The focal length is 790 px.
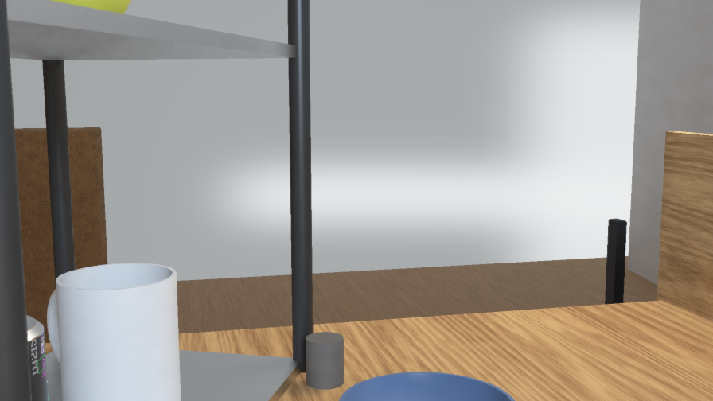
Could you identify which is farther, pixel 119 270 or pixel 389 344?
pixel 389 344

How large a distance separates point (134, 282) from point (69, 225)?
6.07 inches

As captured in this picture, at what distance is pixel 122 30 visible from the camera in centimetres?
39.2

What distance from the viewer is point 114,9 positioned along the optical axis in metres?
0.538

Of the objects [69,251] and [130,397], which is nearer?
[130,397]

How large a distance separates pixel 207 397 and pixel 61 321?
0.135 meters

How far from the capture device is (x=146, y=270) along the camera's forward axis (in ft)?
2.132

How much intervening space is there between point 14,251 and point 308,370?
42.6 centimetres

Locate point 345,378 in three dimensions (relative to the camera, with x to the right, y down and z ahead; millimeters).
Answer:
(-10, 161, 716)

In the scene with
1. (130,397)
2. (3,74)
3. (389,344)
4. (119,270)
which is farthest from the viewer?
(389,344)

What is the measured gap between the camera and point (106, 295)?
1.859 ft

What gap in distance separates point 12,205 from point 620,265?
2469 mm

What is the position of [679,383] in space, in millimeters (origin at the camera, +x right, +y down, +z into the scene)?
(287, 162, 702)

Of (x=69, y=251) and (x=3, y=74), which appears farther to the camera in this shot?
(x=69, y=251)

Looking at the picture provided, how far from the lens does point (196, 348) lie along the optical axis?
0.798 m

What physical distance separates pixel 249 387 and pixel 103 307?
0.157 m

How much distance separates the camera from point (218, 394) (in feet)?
2.140

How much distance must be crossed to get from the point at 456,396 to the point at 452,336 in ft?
0.671

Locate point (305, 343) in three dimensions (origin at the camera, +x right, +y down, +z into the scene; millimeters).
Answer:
(-46, 131, 726)

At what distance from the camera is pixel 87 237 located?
8.812 ft

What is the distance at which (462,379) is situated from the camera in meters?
0.638

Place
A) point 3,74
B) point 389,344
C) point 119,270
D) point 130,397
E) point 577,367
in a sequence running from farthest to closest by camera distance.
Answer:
point 389,344, point 577,367, point 119,270, point 130,397, point 3,74

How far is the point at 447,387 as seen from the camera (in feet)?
2.102
